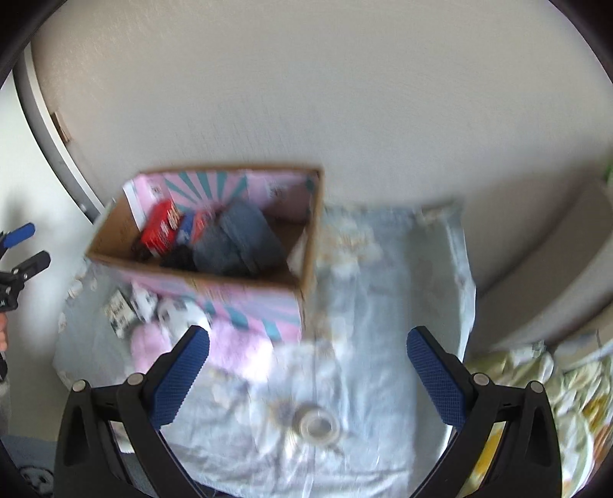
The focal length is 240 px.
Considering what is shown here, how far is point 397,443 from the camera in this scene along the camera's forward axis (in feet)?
0.596

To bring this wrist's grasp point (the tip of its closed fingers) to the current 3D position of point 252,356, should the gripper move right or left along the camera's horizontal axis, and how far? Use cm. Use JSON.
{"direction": "left", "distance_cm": 5.2}

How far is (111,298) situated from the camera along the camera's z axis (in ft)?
0.958

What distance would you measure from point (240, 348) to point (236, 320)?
0.100 ft

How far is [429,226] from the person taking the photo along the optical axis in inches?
11.86

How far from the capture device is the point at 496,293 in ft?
1.094

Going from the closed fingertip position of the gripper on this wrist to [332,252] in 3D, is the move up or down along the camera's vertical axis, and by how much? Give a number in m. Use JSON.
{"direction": "up", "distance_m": 0.044}

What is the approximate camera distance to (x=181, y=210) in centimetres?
34.7

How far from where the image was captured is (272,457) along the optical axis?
7.23 inches

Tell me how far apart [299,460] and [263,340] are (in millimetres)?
144

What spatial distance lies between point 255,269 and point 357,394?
7.31 inches

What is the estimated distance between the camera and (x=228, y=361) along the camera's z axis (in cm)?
22.0

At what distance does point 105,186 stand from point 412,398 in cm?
58.8

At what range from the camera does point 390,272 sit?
29.6 cm

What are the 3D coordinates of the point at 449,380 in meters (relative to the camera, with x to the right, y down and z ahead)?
(0.052, 0.043, 0.063)

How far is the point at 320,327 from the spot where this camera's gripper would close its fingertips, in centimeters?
14.2

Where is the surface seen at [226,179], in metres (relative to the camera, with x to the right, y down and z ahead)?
(-0.101, -0.106, 0.292)

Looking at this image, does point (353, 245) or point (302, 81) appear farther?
point (353, 245)

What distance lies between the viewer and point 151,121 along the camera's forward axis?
0.752 ft

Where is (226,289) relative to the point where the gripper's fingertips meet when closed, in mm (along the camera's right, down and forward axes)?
(-66, -10, 64)

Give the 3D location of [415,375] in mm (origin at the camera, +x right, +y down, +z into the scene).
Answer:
(129, 133, 222)

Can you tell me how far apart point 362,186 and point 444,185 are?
118 mm

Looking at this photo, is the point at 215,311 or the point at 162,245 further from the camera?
the point at 162,245

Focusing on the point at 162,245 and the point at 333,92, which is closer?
the point at 333,92

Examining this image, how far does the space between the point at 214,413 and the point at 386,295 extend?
0.827ft
